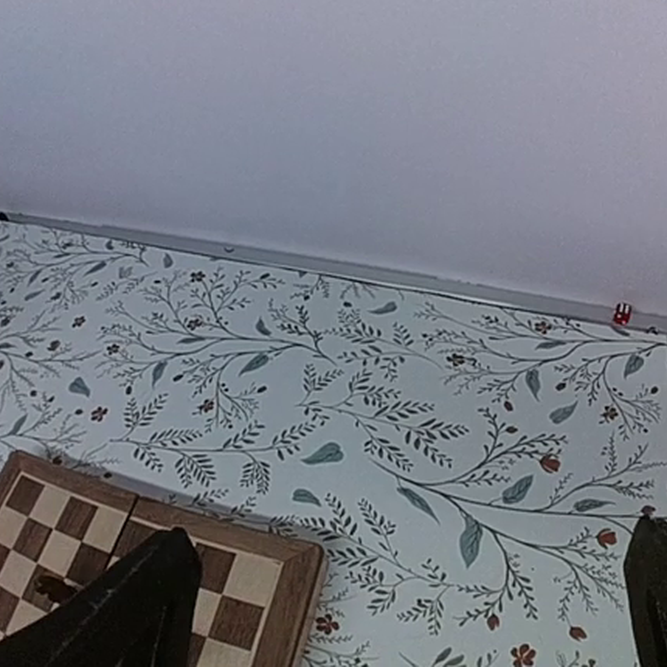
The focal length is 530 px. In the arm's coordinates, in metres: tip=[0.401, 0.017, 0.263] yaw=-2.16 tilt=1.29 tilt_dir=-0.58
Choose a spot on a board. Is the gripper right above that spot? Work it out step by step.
Board: pixel (50, 520)
Spot straight below the gripper: below the image
Gap right in the image ≈ -0.272 m
Gap up in the image ≈ 0.086 m
Image right, in the arm's axes = (cos(yaw), sin(yaw)) = (cos(-2.16), sin(-2.16)) = (-0.556, -0.831)
Image up, in the arm's axes = (-sin(yaw), cos(yaw)) = (0.831, -0.556)
Move = gap right × image right + gap up × image up = -0.272 × (-0.556, -0.831) + 0.086 × (0.831, -0.556) = (0.223, 0.178) m
Target = tip + move = (0.401, 0.017) + (0.223, 0.178) = (0.624, 0.195) m
Length of the move = √(0.223² + 0.178²) = 0.285 m
Lined up (within 0.02 m)? 0.285 ≥ 0.02, so no
